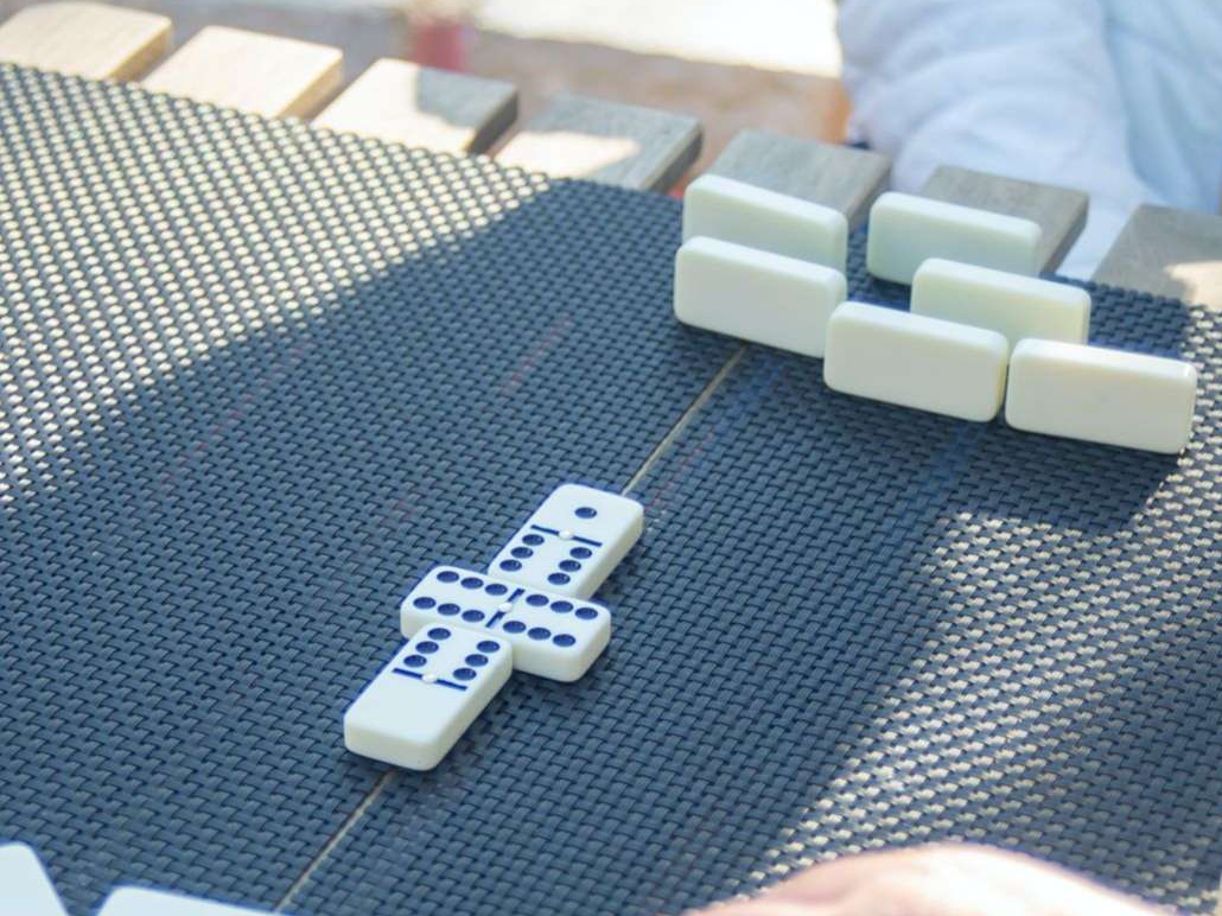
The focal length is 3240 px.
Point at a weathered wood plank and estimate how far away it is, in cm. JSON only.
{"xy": [1200, 258], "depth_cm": 96.4}
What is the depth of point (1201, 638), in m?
0.78
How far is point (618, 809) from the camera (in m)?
0.72
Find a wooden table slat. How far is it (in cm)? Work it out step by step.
Location: (424, 108)
Edges: (329, 103), (516, 112)
Size in the image = sqrt((516 - 329)^2 + (112 - 103)^2) = 187 px
True size: about 5.9 cm
Depth = focal length * true size / size in the image = 3240 * 5.9 / 187 = 102.2 cm
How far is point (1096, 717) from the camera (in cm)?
75.1
